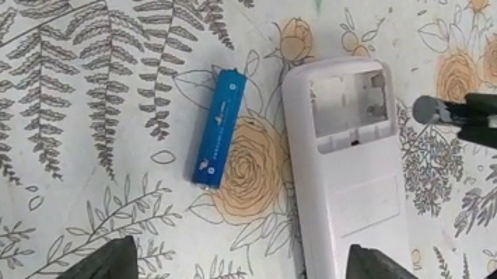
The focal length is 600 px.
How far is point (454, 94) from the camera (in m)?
0.314
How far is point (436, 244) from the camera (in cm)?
31.0
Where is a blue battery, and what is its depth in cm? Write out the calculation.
Location: (230, 80)
Edges: (205, 184), (234, 71)
Apparent size = √((234 − 205)² + (184 − 71)²) = 117 px
True size ≈ 4.1 cm
Distance = focal length × true size ÷ apparent size = 600 × 4.1 ÷ 117 = 21.0 cm
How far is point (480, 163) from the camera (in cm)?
33.2
